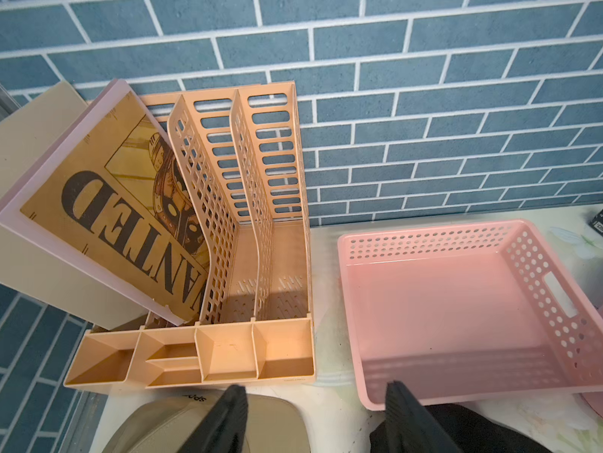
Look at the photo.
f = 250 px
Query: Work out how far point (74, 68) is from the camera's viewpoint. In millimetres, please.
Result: 365 mm
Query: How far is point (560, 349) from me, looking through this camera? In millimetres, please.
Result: 358 mm
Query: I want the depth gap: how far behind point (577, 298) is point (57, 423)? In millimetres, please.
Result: 76 mm
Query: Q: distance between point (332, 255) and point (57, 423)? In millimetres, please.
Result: 532 mm
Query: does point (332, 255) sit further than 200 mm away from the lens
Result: Yes
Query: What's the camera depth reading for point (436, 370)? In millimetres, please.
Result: 370 mm
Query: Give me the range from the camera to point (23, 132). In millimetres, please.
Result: 326 mm
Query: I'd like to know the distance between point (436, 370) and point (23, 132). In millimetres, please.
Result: 624 mm
